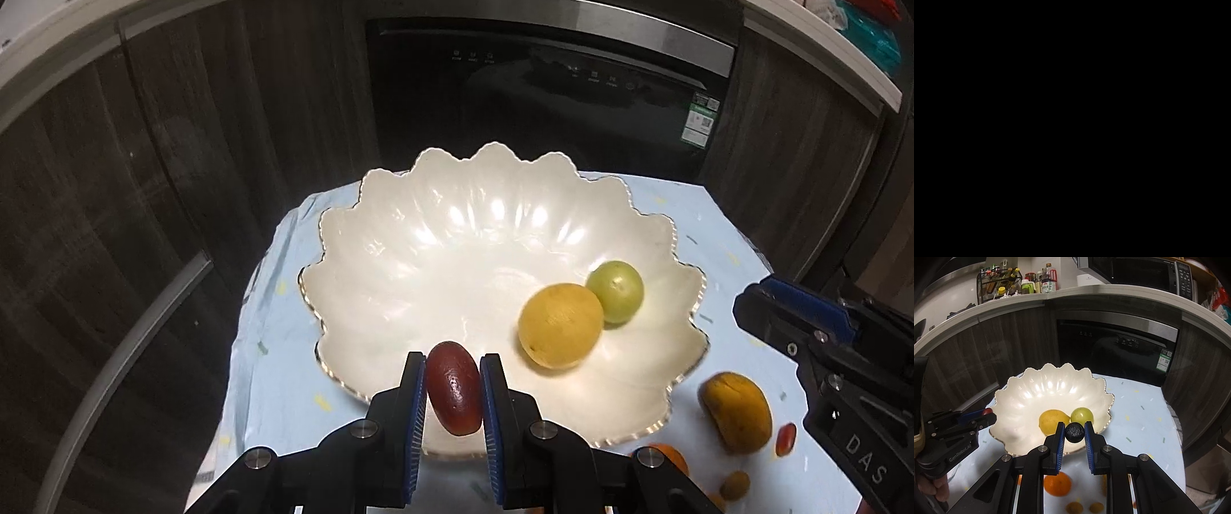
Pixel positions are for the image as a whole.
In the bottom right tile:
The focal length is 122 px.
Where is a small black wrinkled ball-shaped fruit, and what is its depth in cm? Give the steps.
Location: (1075, 432)
Endpoints: (1074, 421), (1074, 443)
Apparent size = 443 - 421 = 22 px
Physical size ≈ 2.1 cm
Depth = focal length × physical size / apparent size = 122 × 2.1 / 22 = 11.6 cm
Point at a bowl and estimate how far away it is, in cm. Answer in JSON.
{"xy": [1025, 395], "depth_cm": 32.8}
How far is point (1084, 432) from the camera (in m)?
0.112
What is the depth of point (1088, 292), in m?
0.356
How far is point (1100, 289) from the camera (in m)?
0.321
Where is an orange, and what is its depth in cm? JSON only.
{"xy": [1057, 483], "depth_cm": 14.8}
